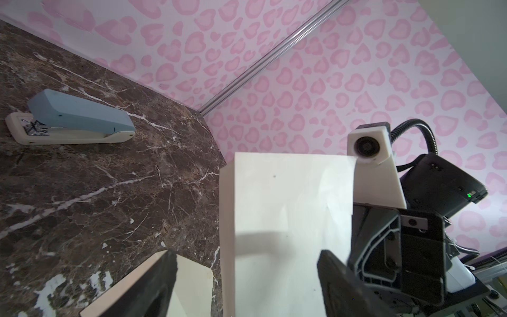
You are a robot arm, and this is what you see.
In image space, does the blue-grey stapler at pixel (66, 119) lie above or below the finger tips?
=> Above.
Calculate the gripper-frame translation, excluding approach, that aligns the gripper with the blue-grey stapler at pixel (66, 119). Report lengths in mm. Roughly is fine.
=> Left: 229 mm, up: 27 mm.
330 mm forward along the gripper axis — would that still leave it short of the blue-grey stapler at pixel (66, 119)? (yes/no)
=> No.
